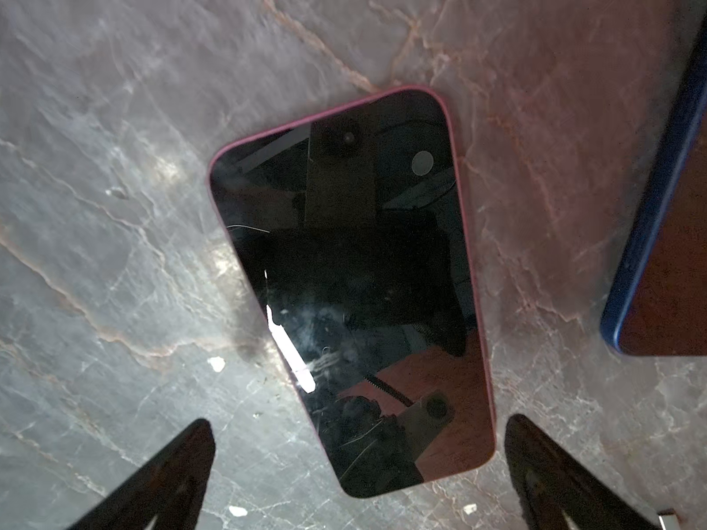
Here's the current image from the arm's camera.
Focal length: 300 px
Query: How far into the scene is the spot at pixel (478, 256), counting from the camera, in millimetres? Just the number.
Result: 106
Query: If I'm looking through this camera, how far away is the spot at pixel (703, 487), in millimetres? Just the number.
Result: 155
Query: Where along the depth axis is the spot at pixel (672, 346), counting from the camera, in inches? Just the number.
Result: 4.5
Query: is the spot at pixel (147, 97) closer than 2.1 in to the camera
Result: no
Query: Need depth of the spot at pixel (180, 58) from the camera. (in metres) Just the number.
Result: 0.084
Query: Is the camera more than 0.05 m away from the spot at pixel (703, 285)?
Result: yes
